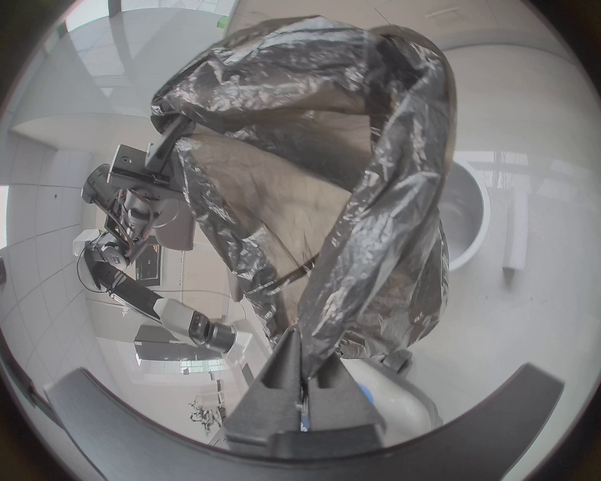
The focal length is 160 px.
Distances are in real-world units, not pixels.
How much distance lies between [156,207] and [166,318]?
35.3 centimetres

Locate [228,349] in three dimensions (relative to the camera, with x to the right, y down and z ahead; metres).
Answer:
(-0.211, 0.316, 0.393)

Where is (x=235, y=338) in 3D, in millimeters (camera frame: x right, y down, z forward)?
(-189, 281, 406)

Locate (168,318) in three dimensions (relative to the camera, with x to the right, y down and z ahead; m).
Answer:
(-0.353, 0.208, 0.332)

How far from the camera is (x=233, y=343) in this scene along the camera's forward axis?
1.304ft

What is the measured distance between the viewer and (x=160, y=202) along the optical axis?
154 millimetres

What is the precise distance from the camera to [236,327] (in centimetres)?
43.6

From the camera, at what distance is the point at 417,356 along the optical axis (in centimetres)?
36.6

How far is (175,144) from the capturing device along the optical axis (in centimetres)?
11.5

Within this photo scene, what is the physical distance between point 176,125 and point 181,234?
2.283ft

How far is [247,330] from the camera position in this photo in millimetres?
424

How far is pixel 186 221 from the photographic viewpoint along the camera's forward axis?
2.113 ft

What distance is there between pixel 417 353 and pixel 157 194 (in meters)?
0.694

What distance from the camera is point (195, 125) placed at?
0.359 ft

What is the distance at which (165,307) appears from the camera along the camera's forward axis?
34.3 cm

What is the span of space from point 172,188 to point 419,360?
69.6cm
